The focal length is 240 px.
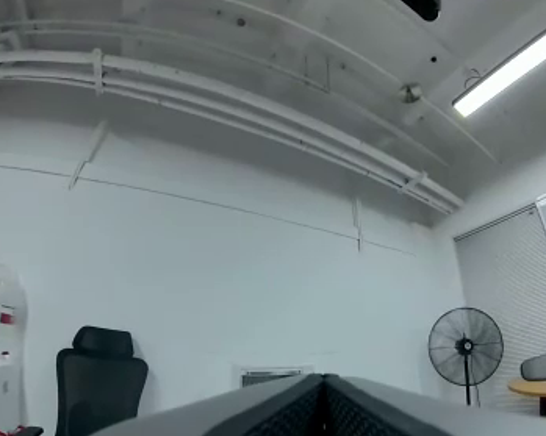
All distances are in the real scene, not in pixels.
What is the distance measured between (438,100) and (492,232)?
5.566 feet

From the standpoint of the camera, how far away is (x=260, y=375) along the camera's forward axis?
1010mm

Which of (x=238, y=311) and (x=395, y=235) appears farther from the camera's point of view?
(x=395, y=235)

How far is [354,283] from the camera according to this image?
1.991 metres

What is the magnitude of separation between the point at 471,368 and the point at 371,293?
134.6 centimetres

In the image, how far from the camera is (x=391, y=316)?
6.438ft

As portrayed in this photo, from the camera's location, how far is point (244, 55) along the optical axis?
1915 mm

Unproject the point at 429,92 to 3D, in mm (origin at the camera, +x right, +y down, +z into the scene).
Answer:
(1730, -1556, 2305)

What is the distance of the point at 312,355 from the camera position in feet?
5.139

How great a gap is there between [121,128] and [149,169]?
0.533 m

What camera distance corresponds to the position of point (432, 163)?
2.917 meters

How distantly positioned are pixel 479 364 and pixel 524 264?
1173mm

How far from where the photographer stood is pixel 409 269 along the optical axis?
233.2cm

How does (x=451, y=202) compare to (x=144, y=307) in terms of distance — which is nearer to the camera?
(x=144, y=307)

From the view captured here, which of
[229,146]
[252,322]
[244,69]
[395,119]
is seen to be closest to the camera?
[252,322]

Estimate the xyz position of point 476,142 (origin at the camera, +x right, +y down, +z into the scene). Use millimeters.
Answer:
(2046, -891, 1912)

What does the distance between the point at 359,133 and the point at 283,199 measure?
1518mm

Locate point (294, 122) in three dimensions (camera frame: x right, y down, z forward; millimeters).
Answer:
(157, -767, 1877)

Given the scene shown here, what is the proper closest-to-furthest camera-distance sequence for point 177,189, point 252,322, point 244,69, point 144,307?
point 144,307
point 252,322
point 177,189
point 244,69

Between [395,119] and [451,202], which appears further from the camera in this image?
[395,119]

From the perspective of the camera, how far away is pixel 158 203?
1758mm

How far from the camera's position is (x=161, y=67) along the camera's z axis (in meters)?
1.567

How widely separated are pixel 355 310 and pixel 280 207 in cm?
114.0
